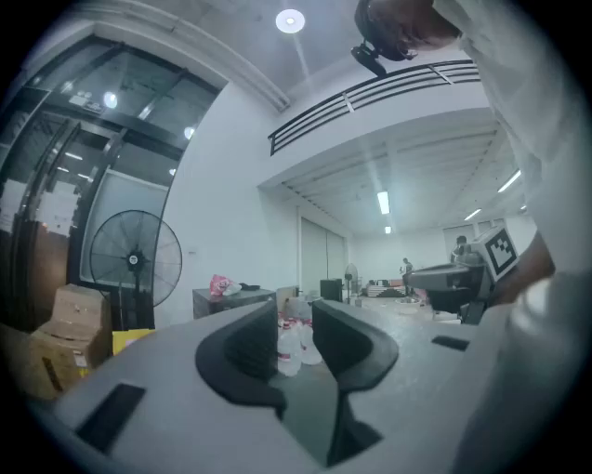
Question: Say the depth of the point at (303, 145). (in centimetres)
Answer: 171

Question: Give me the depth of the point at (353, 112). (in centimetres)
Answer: 129

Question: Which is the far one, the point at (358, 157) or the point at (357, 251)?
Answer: point at (357, 251)

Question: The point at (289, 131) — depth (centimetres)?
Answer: 225

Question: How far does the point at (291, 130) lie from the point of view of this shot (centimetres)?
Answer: 226

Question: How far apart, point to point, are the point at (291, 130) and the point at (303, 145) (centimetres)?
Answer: 95

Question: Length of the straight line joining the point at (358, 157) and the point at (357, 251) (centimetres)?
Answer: 543

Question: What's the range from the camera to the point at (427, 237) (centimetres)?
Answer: 476

